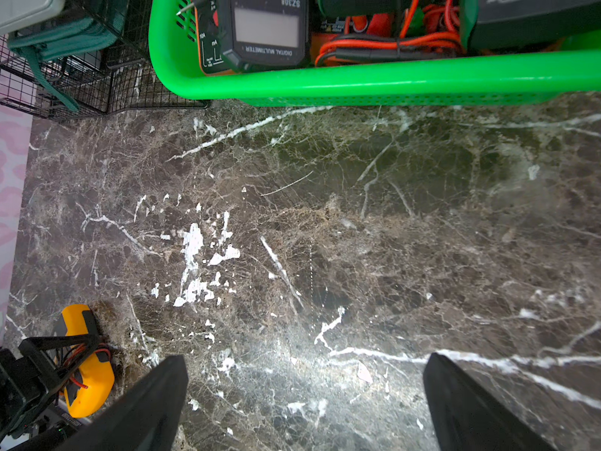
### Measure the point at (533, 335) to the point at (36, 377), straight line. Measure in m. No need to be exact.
0.48 metres

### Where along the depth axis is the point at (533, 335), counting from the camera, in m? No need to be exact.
0.19 metres

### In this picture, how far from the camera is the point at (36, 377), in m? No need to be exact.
0.28 metres

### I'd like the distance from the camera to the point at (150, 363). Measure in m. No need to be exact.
0.34 metres

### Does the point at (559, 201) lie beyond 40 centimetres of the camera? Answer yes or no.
No

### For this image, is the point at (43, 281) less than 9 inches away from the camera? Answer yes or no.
No

